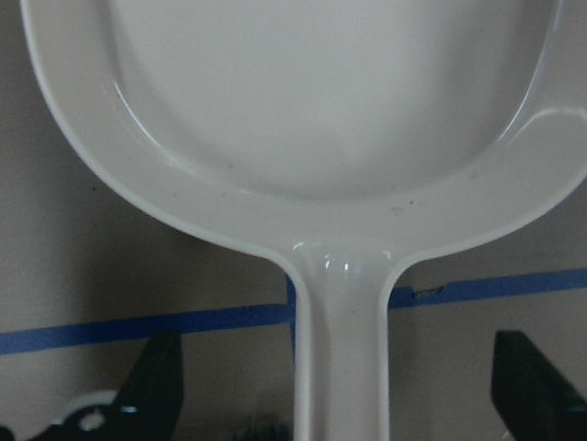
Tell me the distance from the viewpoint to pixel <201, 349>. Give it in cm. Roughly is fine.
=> 23 cm
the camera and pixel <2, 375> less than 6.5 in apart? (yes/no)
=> No
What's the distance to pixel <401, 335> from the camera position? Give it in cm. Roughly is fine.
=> 24 cm
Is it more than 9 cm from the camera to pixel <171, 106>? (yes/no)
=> Yes
